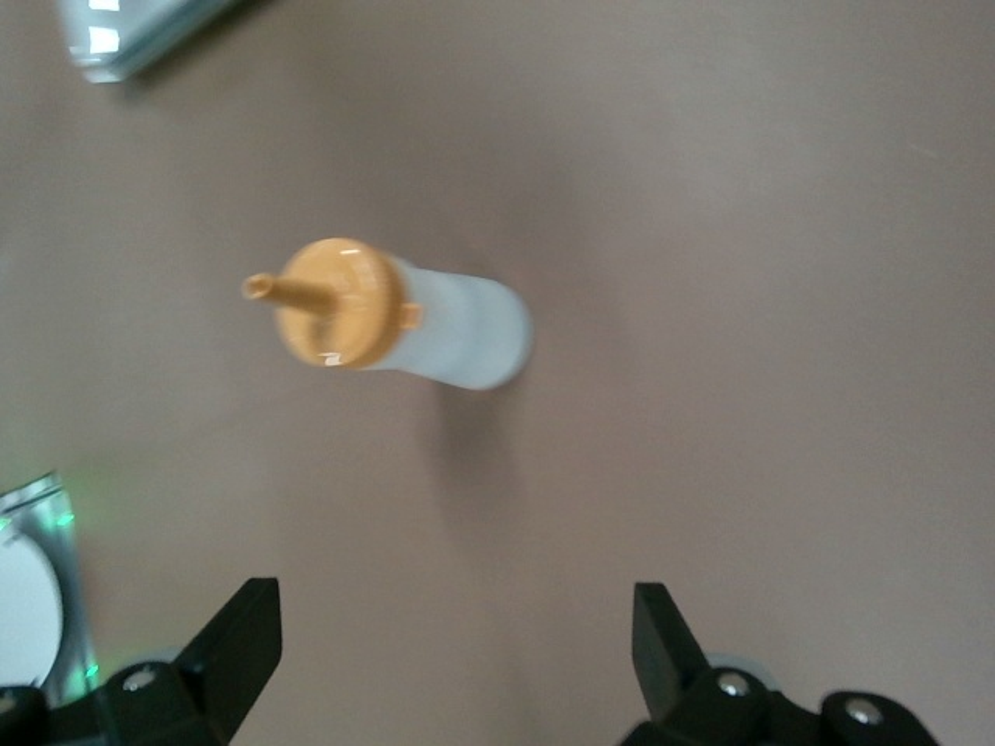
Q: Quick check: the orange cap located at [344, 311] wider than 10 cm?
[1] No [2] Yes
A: 1
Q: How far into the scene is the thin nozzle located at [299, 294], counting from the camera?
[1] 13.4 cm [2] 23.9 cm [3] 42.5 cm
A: 2
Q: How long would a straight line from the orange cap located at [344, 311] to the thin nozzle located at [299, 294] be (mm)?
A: 19 mm
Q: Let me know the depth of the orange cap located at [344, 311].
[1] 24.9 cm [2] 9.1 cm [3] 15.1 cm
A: 1
